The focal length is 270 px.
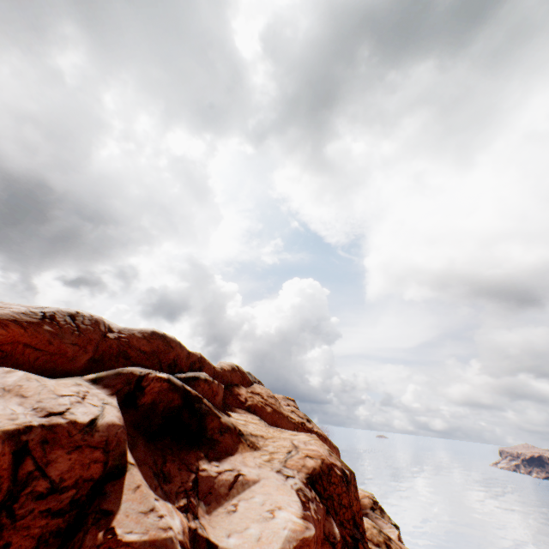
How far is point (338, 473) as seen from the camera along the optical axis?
19.6 meters

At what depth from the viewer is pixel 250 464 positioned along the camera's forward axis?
1797 centimetres

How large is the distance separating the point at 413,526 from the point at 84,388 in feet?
322

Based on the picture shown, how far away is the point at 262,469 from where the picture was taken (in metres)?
17.7

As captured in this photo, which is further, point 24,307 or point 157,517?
point 24,307

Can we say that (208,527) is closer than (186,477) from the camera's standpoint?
Yes

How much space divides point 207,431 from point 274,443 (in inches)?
233

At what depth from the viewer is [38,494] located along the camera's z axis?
421 inches

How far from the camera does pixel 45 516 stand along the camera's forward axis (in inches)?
416

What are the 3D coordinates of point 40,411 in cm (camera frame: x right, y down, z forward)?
(-1092, 639, 1282)

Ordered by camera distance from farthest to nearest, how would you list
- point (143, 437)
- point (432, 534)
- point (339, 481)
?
point (432, 534) > point (339, 481) > point (143, 437)

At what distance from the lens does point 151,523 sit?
1101cm

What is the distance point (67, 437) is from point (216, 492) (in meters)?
8.21

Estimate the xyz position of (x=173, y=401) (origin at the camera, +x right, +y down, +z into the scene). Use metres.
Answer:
(-6.98, 8.82, 19.02)

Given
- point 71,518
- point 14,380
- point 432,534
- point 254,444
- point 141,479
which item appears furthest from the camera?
point 432,534

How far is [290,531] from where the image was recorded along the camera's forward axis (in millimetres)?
12781

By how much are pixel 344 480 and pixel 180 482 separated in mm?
11594

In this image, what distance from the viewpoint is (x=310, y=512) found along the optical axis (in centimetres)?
1452

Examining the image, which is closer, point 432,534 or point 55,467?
point 55,467

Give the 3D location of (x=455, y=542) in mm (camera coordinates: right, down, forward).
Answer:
(44448, 65674, 67250)

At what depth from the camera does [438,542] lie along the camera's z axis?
6650 cm

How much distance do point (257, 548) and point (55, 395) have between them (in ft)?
40.3

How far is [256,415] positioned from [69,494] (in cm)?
2155
